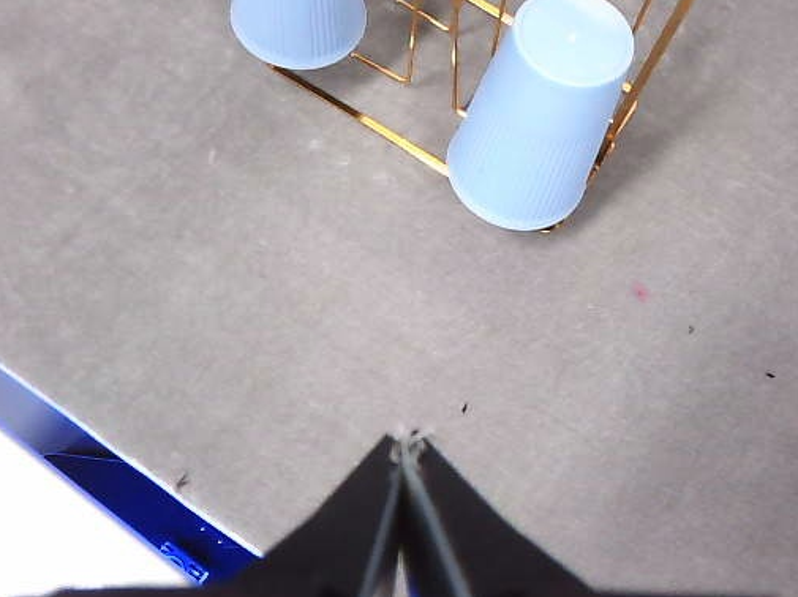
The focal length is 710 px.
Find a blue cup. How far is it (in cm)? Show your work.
Position in the image: (522, 150)
Opposite edges: (483, 79), (602, 138)
Span in pixels = √((602 − 483)² + (138 − 79)²) = 133 px
True span ≈ 6.6 cm
Distance from the camera = focal length × true span / span in pixels = 710 × 6.6 / 133 = 35.2 cm
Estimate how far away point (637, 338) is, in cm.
43.2
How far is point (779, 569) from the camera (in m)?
0.397
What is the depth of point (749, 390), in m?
0.426
